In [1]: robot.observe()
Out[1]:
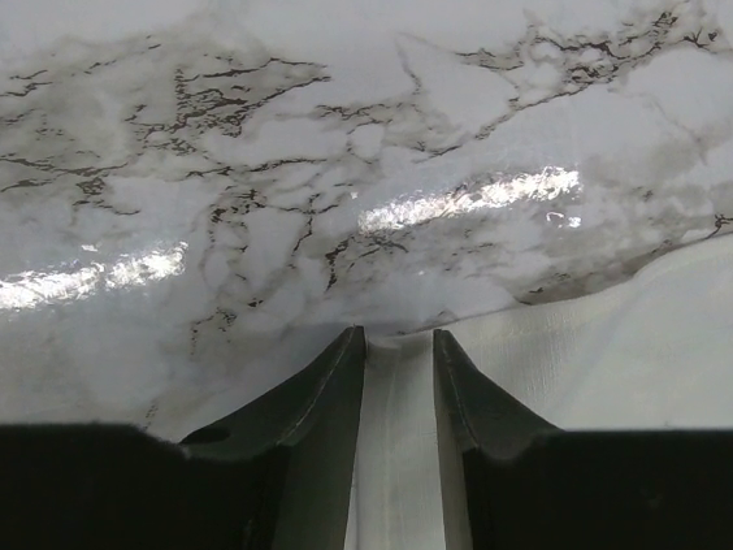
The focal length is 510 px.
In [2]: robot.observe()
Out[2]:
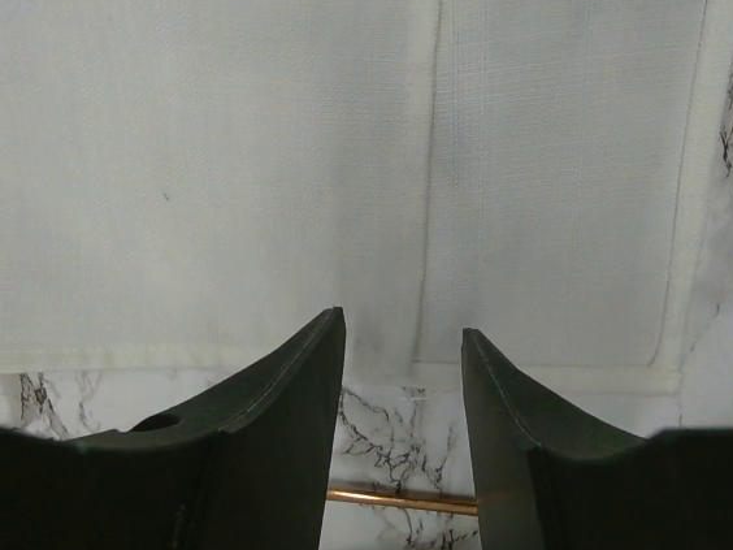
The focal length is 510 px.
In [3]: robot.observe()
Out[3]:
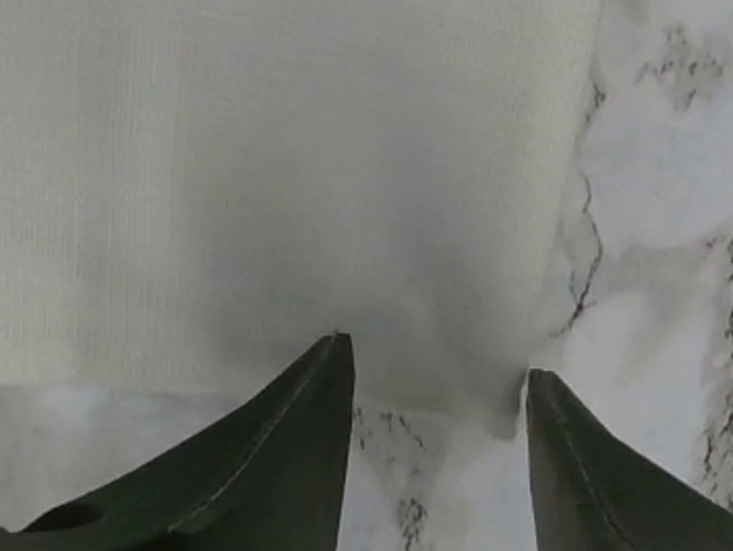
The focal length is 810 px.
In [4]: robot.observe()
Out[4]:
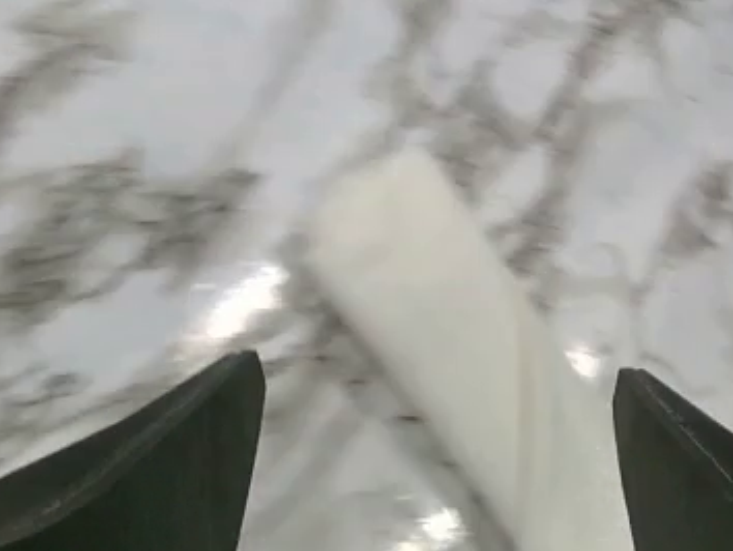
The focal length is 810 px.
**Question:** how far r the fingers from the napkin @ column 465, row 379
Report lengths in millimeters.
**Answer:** 232

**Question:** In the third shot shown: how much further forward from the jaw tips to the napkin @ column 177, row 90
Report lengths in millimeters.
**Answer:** 29

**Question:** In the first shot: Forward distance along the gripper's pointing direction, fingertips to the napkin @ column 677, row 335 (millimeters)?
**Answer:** 25

